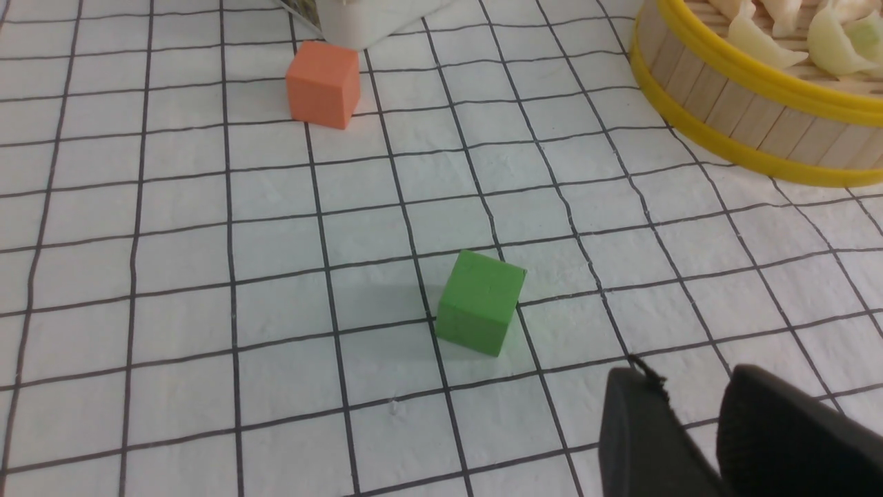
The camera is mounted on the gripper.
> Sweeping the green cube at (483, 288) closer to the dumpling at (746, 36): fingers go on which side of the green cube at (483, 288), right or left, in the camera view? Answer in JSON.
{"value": "left"}
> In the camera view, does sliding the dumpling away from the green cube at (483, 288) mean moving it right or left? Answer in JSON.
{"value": "right"}
